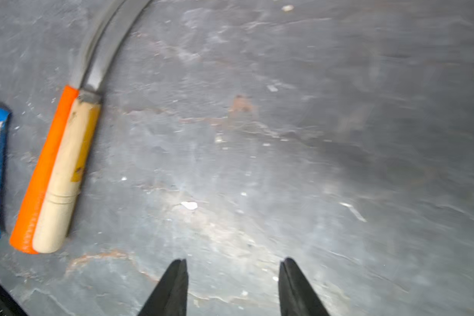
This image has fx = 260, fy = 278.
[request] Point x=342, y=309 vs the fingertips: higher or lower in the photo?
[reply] In the photo, point x=342, y=309 appears lower than the fingertips.
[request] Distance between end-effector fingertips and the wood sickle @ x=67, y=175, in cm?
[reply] The wood sickle @ x=67, y=175 lies roughly 18.4 cm from the fingertips.
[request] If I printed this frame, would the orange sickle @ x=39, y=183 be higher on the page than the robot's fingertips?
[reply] Yes.
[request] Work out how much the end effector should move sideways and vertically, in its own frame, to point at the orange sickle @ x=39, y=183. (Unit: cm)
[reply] In the end effector's frame, pointing the fingers straight at the orange sickle @ x=39, y=183 calls for a shift of 17.2 cm to the left and 5.5 cm down.
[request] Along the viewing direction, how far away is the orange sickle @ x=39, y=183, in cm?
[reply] The orange sickle @ x=39, y=183 lies at roughly 22.6 cm from the camera.
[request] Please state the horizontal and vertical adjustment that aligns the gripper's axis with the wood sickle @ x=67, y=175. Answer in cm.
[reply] The alignment correction needed for the wood sickle @ x=67, y=175 in the tool frame is 14.0 cm to the left and 4.2 cm down.
